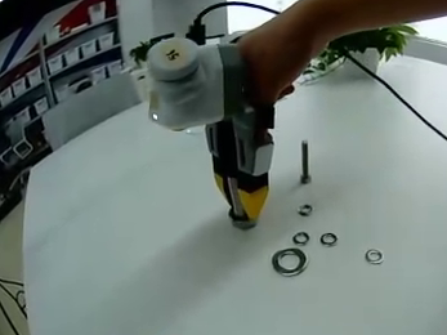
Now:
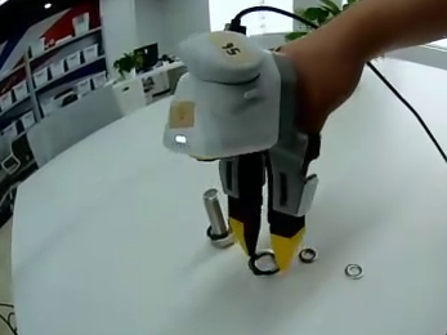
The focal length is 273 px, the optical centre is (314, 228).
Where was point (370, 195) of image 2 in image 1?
[385, 188]
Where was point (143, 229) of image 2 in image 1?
[157, 214]
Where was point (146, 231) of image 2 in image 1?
[159, 215]
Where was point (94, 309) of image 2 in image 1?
[104, 291]
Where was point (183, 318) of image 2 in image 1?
[194, 302]
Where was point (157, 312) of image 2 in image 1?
[168, 295]
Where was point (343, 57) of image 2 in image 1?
moved
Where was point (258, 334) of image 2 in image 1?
[269, 320]
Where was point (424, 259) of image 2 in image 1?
[437, 254]
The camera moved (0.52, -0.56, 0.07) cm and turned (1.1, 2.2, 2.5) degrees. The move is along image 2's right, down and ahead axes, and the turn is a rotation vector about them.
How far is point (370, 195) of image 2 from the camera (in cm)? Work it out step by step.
In image 1: (385, 188)
Lens distortion: small
With the camera's turn undone = (385, 188) rotated by (-1.1, -2.2, -2.5) degrees = (372, 191)
Disparity in y = 191 - 195 = -4 px, too small to triangulate
Estimated depth ≈ 37.6 cm
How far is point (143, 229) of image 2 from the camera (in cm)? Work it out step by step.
In image 1: (157, 214)
Lens distortion: too large to triangulate
Estimated depth ≈ 32.4 cm
